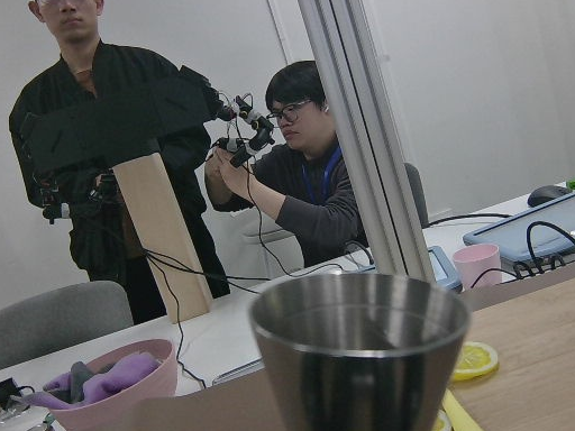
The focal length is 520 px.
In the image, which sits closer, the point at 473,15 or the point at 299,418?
the point at 299,418

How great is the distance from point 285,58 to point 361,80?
6.355 ft

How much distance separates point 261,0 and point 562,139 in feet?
5.413

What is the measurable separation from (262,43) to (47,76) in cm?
104.9

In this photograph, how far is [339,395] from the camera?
0.155 m

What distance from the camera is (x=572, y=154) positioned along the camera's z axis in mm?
2573

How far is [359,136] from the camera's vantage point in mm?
577

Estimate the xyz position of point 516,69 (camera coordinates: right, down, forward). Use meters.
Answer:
(1.129, -0.724, 2.518)

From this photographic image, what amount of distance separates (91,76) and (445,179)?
5.627ft

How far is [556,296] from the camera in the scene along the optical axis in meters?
0.548

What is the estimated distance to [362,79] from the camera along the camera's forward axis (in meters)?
0.568

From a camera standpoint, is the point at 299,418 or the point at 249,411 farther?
the point at 249,411

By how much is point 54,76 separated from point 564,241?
4.861 ft

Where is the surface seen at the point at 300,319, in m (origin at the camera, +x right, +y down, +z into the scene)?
(0.006, 0.049, 0.249)

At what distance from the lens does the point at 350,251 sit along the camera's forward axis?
135.7cm

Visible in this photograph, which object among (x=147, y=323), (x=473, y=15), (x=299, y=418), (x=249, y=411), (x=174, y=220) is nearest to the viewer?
(x=299, y=418)

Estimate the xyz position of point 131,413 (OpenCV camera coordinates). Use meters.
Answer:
(-0.186, 0.237, 0.639)

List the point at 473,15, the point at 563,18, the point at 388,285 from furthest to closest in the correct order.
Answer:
the point at 473,15, the point at 563,18, the point at 388,285

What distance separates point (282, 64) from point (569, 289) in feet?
6.729

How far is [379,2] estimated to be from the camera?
2404 millimetres

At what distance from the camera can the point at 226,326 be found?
112.7cm

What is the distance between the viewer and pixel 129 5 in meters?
2.321

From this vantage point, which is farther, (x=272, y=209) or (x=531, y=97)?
(x=531, y=97)
